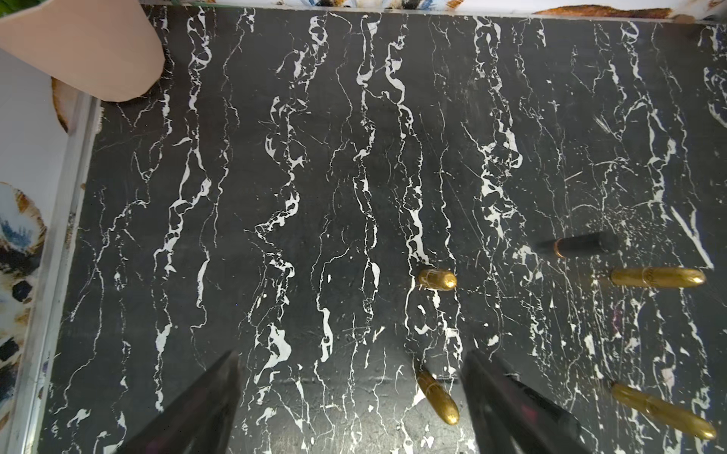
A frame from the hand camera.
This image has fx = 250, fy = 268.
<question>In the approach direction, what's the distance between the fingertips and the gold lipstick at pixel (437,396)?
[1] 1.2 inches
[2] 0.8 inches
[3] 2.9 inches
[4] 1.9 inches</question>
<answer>3</answer>
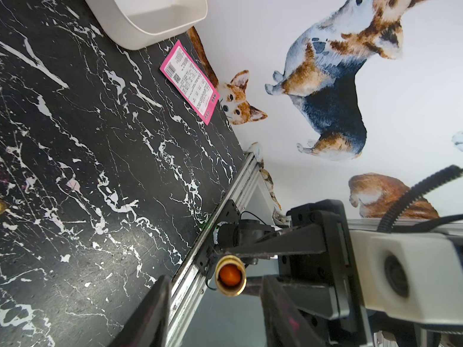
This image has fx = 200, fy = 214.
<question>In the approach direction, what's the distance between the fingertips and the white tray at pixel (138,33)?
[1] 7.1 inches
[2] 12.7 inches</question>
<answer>2</answer>
